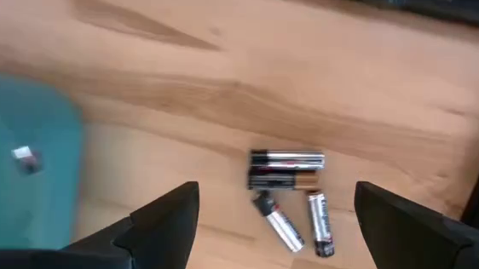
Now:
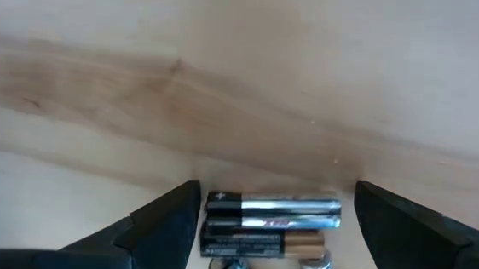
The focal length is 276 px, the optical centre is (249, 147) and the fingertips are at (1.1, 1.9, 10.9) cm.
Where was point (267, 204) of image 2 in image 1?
[282, 155]
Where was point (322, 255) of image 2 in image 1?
[317, 187]
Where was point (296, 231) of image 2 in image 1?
[302, 172]
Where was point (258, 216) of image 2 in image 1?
[277, 161]
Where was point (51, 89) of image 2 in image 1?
[174, 98]
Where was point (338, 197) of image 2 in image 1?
[322, 151]
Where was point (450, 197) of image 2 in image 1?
[392, 153]
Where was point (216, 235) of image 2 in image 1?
[254, 175]
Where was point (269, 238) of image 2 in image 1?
[285, 177]
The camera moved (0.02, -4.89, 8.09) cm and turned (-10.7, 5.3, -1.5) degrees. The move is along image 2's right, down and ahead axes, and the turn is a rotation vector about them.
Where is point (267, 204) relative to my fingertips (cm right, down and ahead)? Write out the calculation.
Match in image 1: (282, 155)
Lens distortion: small
With the camera's turn undone = (282, 155) rotated by (10.7, -5.3, 1.5) degrees = (257, 104)
Disparity in y = 104 − 204 = -100 px
Pixels from centre = 104 − 147 = -43 px
Depth = (focal length × move down − pixels from centre × move ahead) / disparity = (276 × (-4.89) − (-43) × 8.09) / (-100) = (-1349.64 − (-347.87)) / (-100) = -1001.77 / (-100) = 10.0 cm
Right of the camera = (x − centre x) × depth / focal length = (267 − 249) × 10.0 / 276 = 0.7 cm
Down from the camera = (y − centre y) × depth / focal length = (204 − 147) × 10.0 / 276 = 2.1 cm
Offset = (right, down, depth) − fingertips = (0.7, 2.1, 10.0) − (1.1, 1.9, 10.9) = (-0.4, 0.2, -0.9) cm
Between the fingers? yes
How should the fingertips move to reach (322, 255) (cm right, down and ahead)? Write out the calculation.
Match in image 1: (317, 187)
Lens distortion: small
With the camera's turn undone = (317, 187) rotated by (10.7, -5.3, 1.5) degrees = (289, 136)
Disparity in y = 136 − 255 = -119 px
Pixels from centre = 136 − 147 = -11 px
Depth = (focal length × move down − pixels from centre × move ahead) / disparity = (276 × (-4.89) − (-11) × 8.09) / (-119) = (-1349.64 − (-88.99)) / (-119) = -1260.65 / (-119) = 10.6 cm
Right of the camera = (x − centre x) × depth / focal length = (322 − 249) × 10.6 / 276 = 2.8 cm
Down from the camera = (y − centre y) × depth / focal length = (255 − 147) × 10.6 / 276 = 4.1 cm
Offset = (right, down, depth) − fingertips = (2.8, 4.1, 10.6) − (1.1, 1.9, 10.9) = (1.7, 2.2, -0.3) cm
Between the fingers? no
